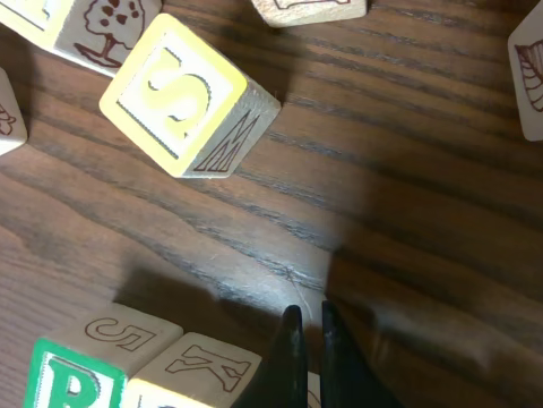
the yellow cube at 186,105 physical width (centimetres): 4.0
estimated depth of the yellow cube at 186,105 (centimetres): 8.8
